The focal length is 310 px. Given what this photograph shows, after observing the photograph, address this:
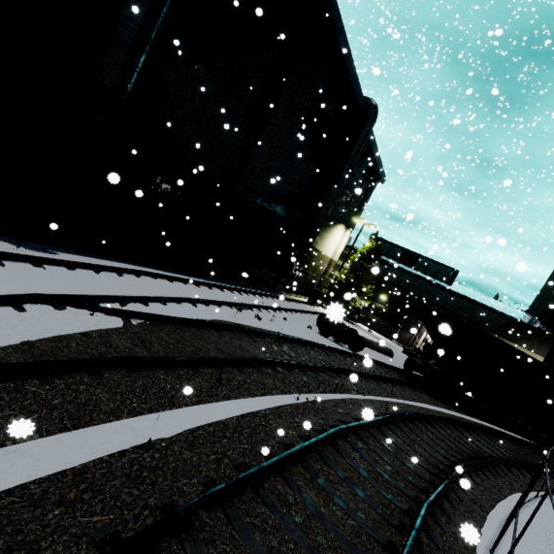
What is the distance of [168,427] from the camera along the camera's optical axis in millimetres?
5101

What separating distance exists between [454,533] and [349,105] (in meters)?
24.2

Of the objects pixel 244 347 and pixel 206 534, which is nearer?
pixel 206 534

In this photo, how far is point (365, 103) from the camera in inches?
892

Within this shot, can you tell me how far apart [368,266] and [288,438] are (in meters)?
27.2

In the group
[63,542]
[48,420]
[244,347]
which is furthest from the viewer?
[244,347]

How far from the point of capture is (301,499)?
4.81 m

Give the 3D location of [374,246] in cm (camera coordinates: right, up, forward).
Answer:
(1007, 307, 3187)

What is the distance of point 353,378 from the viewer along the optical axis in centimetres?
441

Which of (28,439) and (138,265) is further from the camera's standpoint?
(138,265)

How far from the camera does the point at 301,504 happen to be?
4.73m

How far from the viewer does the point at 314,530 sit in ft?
14.4

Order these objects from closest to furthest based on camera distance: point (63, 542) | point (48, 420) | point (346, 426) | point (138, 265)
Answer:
point (63, 542) → point (48, 420) → point (346, 426) → point (138, 265)

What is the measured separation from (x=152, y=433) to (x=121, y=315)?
145 inches

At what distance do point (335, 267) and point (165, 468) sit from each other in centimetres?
3489

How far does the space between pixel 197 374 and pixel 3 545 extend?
13.9ft

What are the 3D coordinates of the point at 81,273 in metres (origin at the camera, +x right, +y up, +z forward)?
(-5.56, 0.10, 8.94)

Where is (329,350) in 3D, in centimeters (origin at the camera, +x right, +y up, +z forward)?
(251, -351, 1468)

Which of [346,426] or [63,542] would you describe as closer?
[63,542]

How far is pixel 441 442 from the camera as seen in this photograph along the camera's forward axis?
10.4 m

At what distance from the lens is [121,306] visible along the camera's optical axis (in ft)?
26.6

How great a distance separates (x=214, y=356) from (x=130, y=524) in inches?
194

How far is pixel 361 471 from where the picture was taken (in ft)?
20.9
